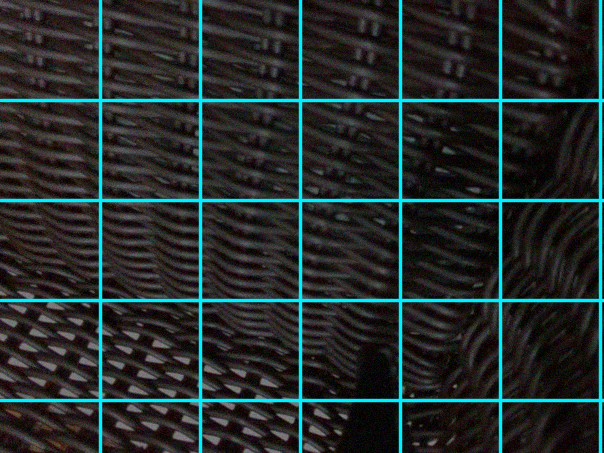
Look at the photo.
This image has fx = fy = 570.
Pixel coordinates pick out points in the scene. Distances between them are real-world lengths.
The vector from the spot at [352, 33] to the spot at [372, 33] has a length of 0.5 centimeters.
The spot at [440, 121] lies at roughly 15.6 centimeters from the camera.
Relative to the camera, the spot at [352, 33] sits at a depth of 15.1 centimeters.
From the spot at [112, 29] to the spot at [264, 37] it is 4.9 centimeters.
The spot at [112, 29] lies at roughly 17.4 centimeters from the camera.
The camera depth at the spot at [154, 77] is 17.8 centimeters.
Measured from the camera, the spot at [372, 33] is 15.0 centimeters away.
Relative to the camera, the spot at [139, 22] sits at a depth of 17.0 centimeters.
